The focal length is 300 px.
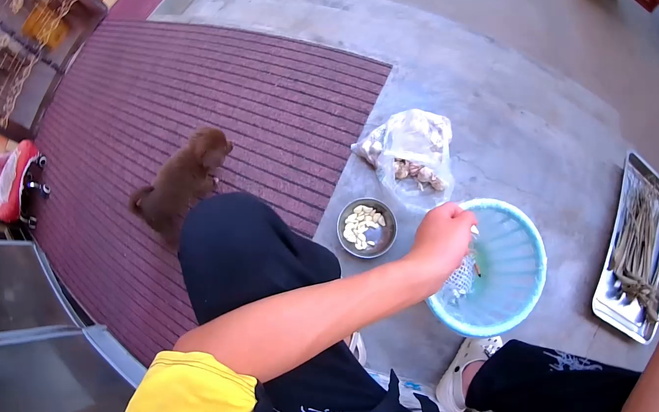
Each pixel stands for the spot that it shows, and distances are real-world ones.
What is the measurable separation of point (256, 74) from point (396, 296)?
88.1 cm

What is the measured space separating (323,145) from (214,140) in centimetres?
29.4

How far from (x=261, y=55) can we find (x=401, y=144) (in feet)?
1.996

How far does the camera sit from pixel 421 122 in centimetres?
72.2

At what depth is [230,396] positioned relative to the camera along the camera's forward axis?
181 mm

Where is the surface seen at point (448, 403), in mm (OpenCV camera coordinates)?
(238, 417, 500)

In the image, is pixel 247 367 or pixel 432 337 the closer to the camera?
pixel 247 367

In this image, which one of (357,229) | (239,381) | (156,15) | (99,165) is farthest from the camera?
(156,15)

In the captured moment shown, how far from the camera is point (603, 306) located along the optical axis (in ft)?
1.888

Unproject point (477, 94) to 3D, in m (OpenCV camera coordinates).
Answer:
(0.436, -0.339, 0.788)

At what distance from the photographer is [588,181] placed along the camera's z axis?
26.48 inches

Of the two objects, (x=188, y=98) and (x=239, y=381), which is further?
(x=188, y=98)

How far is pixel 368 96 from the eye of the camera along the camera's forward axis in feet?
2.718

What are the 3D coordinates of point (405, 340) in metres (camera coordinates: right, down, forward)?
(0.179, 0.329, 0.669)

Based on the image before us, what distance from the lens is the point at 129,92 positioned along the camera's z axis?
1.013 metres

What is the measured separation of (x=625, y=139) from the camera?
0.826 metres

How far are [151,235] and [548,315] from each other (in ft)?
3.838

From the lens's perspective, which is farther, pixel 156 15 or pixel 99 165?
pixel 156 15

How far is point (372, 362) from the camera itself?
688mm

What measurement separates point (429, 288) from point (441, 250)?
0.039m

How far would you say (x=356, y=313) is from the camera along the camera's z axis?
0.250 m

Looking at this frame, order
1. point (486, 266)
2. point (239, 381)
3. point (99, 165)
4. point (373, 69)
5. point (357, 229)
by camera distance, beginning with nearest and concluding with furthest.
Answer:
point (239, 381)
point (486, 266)
point (357, 229)
point (373, 69)
point (99, 165)

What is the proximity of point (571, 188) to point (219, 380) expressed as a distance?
94.9 centimetres
